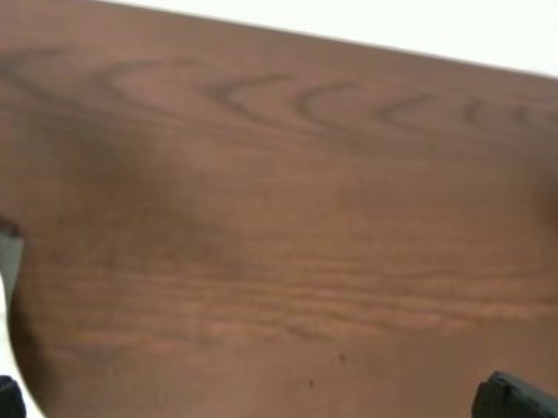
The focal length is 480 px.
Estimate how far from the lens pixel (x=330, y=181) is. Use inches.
Maybe 19.5 in.
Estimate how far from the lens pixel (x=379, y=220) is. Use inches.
Maybe 19.7 in.
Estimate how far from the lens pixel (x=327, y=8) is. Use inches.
Maybe 21.6 in.
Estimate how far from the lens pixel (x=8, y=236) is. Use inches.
Maybe 12.6 in.
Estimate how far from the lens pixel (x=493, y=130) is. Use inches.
Maybe 25.2 in.
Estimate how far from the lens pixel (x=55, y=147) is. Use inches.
Maybe 15.6 in.
